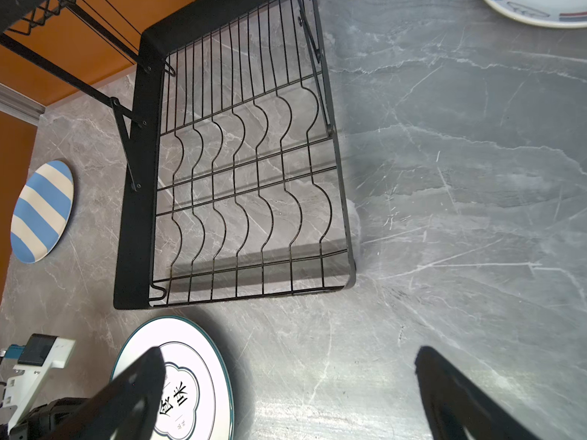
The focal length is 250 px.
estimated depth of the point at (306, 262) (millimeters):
307
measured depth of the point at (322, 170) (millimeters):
302
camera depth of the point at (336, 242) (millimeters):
299
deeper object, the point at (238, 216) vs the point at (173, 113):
point at (173, 113)
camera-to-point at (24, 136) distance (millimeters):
632
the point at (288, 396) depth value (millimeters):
286
